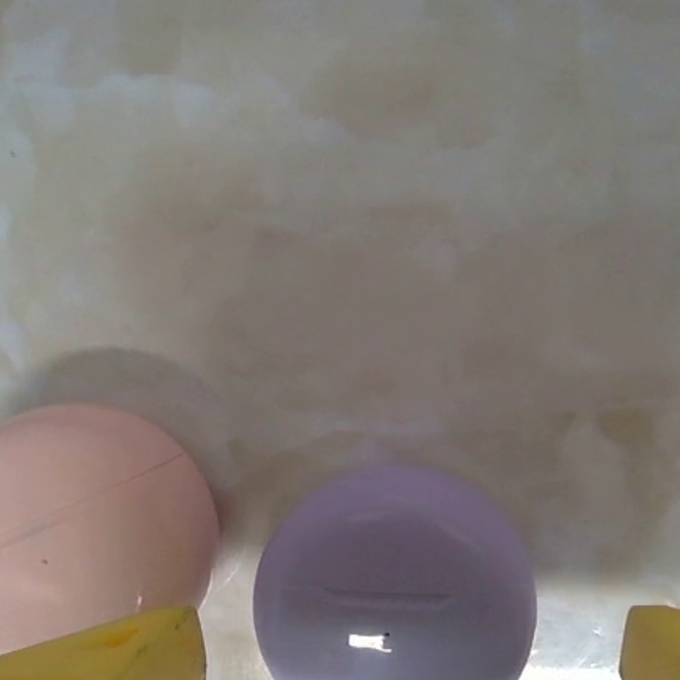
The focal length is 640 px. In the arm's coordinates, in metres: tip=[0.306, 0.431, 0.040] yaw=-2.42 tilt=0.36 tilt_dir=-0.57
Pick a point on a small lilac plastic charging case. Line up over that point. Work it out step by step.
Small lilac plastic charging case: pixel (396, 583)
Spot straight below the gripper: (418, 613)
Gap right in the picture ≈ -0.003 m
Gap up in the picture ≈ 0.005 m
Picture right, in the arm's axes = (cos(yaw), sin(yaw)) = (cos(-2.42), sin(-2.42)) = (-0.751, -0.661)
Picture up, in the arm's axes = (-sin(yaw), cos(yaw)) = (0.661, -0.751)
Move = gap right × picture right + gap up × picture up = -0.003 × (-0.751, -0.661) + 0.005 × (0.661, -0.751) = (0.006, -0.002) m
Target = tip + move = (0.306, 0.431) + (0.006, -0.002) = (0.312, 0.429) m
Length of the move = √(0.006² + (-0.002)²) = 0.006 m
Lined up before the move (within 0.02 m)? 0.006 < 0.02, so yes
